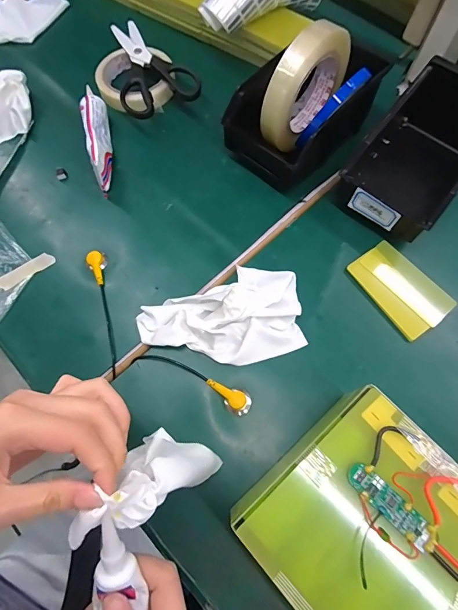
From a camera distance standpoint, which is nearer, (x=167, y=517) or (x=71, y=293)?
(x=167, y=517)

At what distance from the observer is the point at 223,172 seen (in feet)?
1.417

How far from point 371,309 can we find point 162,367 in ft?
0.706

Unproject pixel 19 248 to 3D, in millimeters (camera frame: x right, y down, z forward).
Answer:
(-228, -61, 400)

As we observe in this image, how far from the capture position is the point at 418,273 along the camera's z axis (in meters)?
0.381

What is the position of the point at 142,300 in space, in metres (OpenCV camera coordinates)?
(-0.087, -0.004, 0.371)

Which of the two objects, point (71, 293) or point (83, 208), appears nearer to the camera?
point (71, 293)

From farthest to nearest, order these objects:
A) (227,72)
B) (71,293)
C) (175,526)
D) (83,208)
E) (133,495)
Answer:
(227,72) → (83,208) → (71,293) → (175,526) → (133,495)

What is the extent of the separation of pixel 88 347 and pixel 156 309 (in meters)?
0.074

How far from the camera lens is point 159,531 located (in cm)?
29.8

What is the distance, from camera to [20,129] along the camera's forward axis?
458mm

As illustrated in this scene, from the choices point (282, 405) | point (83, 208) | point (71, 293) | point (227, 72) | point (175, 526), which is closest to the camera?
point (175, 526)

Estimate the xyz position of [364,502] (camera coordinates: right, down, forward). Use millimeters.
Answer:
(91, 132, 246)

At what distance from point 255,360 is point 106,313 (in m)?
0.154

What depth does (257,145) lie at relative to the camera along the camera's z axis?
1.326 feet

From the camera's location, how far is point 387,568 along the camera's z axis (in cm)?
23.5

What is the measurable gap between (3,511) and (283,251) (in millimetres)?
313

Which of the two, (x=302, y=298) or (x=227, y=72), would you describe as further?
(x=227, y=72)

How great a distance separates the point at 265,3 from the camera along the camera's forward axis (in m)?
0.449

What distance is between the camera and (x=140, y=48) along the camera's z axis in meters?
0.486

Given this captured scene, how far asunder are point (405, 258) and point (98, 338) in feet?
1.065

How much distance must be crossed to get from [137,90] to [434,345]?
1.479 ft

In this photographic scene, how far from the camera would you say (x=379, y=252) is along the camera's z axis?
38.7 cm
